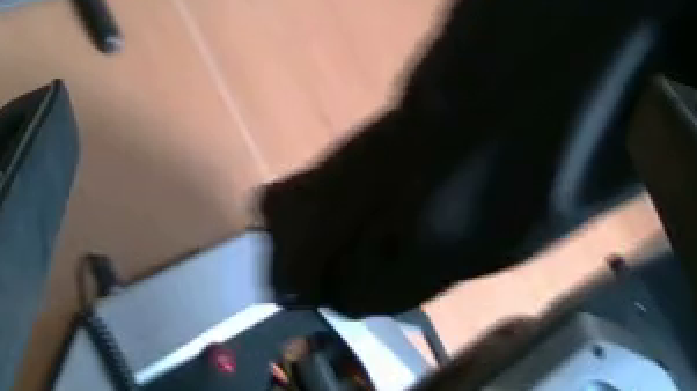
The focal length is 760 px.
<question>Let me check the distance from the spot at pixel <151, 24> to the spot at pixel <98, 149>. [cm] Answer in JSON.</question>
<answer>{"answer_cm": 25}</answer>
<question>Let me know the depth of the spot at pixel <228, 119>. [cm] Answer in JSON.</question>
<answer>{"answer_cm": 130}</answer>
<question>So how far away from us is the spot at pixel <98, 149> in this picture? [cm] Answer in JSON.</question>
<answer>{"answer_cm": 118}</answer>
